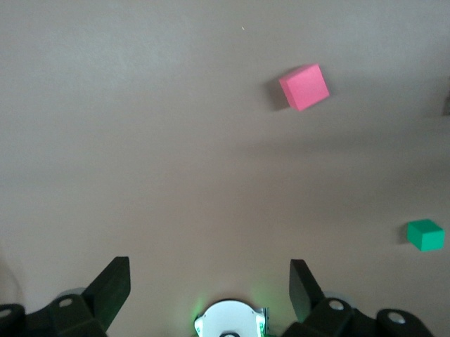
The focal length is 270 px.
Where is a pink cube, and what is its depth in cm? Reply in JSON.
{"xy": [304, 86], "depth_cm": 47.0}
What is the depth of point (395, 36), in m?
0.500
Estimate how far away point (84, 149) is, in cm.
56.1
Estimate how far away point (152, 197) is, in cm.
60.5
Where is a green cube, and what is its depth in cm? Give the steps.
Pixel: (425, 234)
Opposite edges: (426, 219), (426, 250)
Apparent size = 250 − 219 = 31 px
True size ≈ 7.4 cm
Depth = focal length × true size ÷ apparent size = 270 × 7.4 ÷ 31 = 64.5 cm
